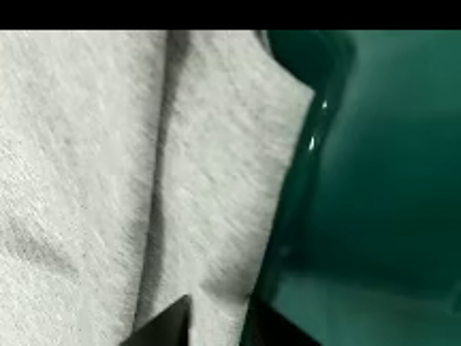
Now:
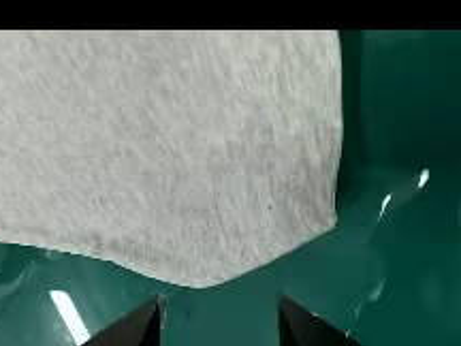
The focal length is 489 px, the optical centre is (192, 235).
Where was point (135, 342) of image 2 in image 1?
on the gripper
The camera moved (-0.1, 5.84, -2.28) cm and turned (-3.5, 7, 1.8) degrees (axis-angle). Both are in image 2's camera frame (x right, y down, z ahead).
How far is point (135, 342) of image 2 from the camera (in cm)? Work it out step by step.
In image 1: it moves with the camera, so can't triangulate
Estimated depth ≈ 13.6 cm
